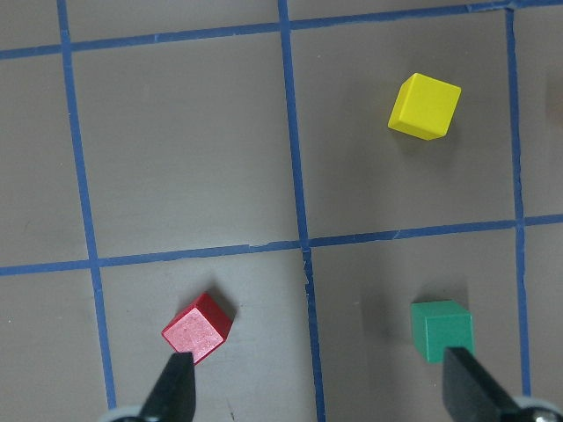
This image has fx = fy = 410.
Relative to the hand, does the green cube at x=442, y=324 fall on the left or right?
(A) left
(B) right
(B)
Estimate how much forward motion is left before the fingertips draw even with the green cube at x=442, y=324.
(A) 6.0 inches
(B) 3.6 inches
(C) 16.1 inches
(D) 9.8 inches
(D)
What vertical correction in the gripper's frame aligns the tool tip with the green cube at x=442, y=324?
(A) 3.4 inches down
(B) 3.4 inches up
(A)
